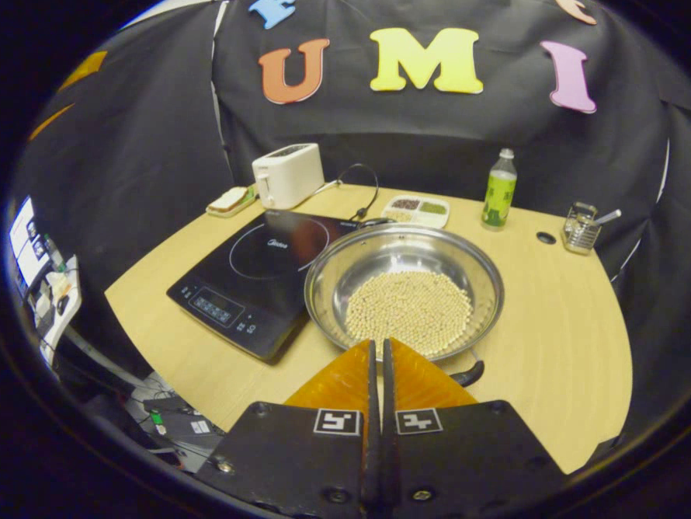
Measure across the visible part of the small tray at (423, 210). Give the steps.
Actual span ≈ 16.5 cm
Opposite edges: (386, 205), (448, 215)
Span in the image = √((448 - 386)² + (215 - 205)²) = 63 px
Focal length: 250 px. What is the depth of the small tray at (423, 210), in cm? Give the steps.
Depth = focal length × actual span / span in the image = 250 × 16.5 / 63 = 65.5 cm
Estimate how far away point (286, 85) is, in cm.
70.1
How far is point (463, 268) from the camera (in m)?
0.386
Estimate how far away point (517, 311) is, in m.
0.350
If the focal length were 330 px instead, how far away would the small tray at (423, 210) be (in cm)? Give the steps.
Depth = focal length × actual span / span in the image = 330 × 16.5 / 63 = 86.4 cm
